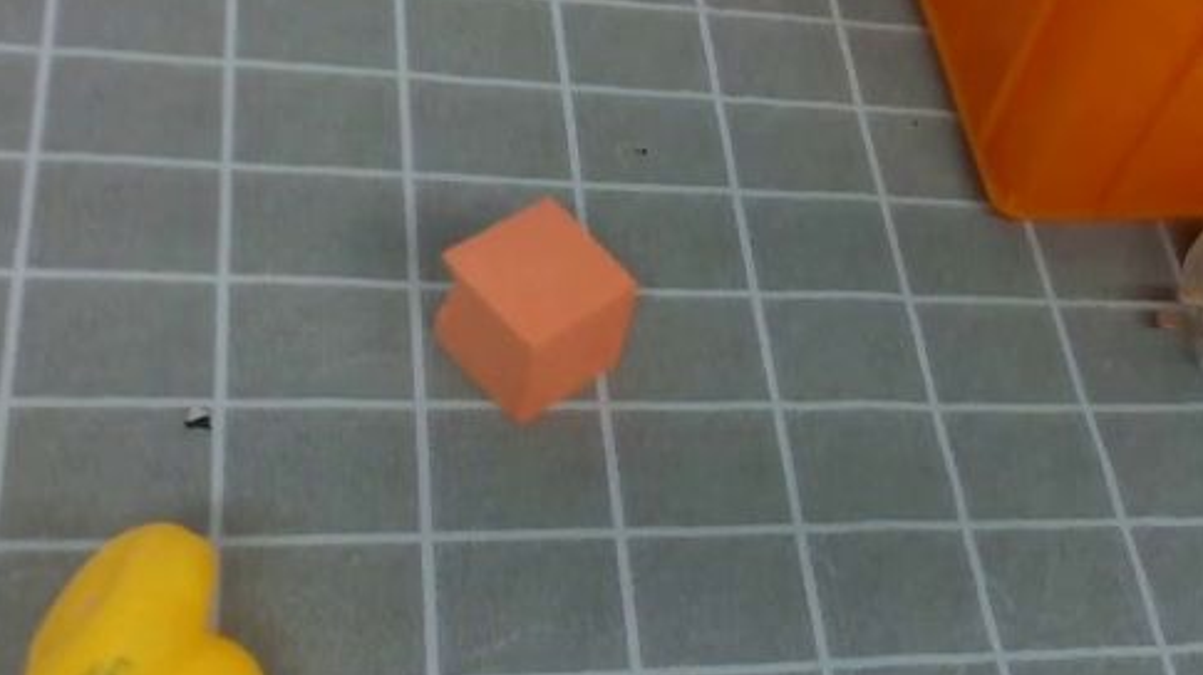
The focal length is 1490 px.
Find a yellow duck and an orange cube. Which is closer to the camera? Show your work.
Yellow duck: at (130, 658), depth ≈ 30.1 cm
Orange cube: at (534, 321), depth ≈ 37.1 cm
Comparison: 30.1 < 37.1
Closer: yellow duck
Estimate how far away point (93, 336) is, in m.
0.380
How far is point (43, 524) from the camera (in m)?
0.350
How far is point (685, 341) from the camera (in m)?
0.426
